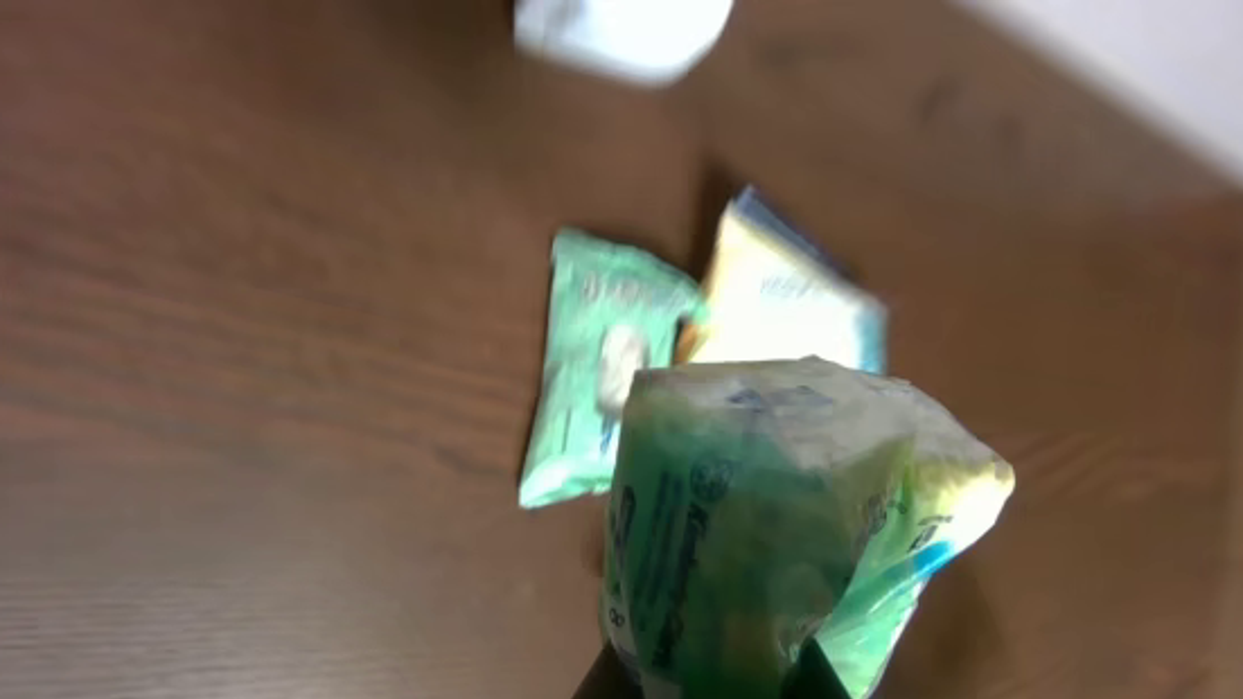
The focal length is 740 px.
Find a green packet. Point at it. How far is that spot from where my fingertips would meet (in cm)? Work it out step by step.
Where the fingertips would meet: at (685, 667), depth ≈ 9.5 cm
Green packet: at (626, 296), depth ≈ 32.8 cm
Forward = object depth − fingertip depth = 32.8 − 9.5 = 23.3 cm
Right of the fingertips ≈ -2.9 cm
Down from the fingertips ≈ -8.4 cm
Distance = √(forward² + right² + down²) = √(23.3² + (-2.9)² + (-8.4)²) = 24.9 cm
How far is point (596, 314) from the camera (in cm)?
32.5
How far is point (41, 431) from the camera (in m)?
0.246
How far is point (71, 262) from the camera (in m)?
0.248
